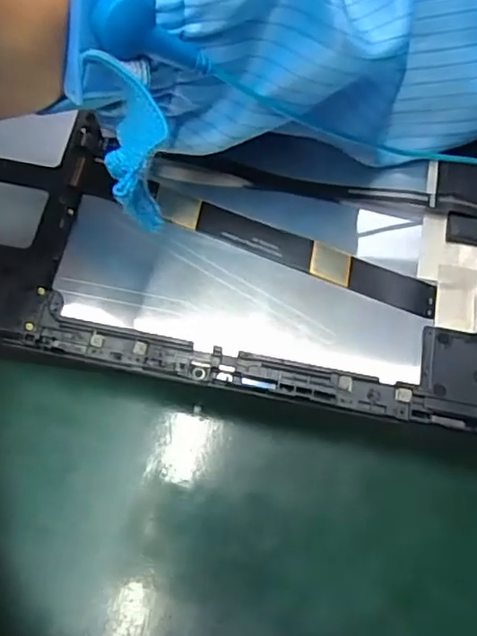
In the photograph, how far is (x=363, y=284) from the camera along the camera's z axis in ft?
0.763

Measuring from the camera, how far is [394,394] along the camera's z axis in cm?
21.3

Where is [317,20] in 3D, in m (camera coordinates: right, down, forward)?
(0.023, -0.086, 0.186)

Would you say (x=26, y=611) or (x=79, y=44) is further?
(x=26, y=611)

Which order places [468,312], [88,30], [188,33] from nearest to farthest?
1. [88,30]
2. [188,33]
3. [468,312]

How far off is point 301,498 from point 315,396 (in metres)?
0.043

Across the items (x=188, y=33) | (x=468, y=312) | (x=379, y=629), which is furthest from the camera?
(x=468, y=312)

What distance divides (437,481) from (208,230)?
5.16 inches

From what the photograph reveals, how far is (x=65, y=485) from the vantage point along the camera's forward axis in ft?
0.709

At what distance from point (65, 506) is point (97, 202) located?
0.120 meters

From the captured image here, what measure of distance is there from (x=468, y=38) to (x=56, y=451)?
0.690 ft

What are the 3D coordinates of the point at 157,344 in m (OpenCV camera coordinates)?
(-0.029, 0.010, 0.214)

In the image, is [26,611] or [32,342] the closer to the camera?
[26,611]

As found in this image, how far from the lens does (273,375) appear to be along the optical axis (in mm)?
213

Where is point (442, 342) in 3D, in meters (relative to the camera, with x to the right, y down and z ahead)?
(0.074, 0.009, 0.220)

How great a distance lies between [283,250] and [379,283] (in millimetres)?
39

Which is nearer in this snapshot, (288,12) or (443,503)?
(288,12)

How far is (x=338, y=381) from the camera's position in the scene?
0.699ft

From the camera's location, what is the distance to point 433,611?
8.31 inches

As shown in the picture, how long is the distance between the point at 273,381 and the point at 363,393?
0.032m

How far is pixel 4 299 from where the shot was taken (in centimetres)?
21.8

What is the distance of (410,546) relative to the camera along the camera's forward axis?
0.219 metres

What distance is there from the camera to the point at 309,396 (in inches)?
8.31
